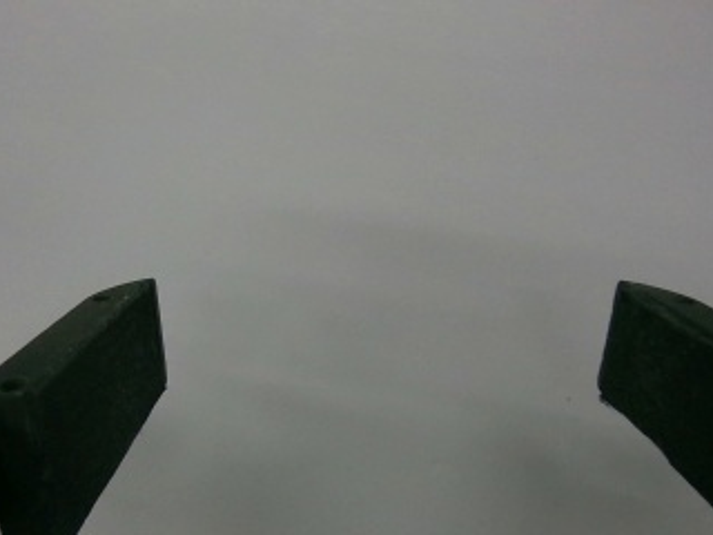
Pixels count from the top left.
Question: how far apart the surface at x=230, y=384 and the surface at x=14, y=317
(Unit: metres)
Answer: The distance is about 0.067 m.

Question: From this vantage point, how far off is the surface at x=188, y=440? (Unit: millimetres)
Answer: 109 mm from the camera.

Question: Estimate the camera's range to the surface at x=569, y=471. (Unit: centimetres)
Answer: I'd estimate 10.7 cm.

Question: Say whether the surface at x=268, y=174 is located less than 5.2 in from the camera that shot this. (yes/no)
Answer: no

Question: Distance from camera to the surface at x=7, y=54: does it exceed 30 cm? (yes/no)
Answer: no

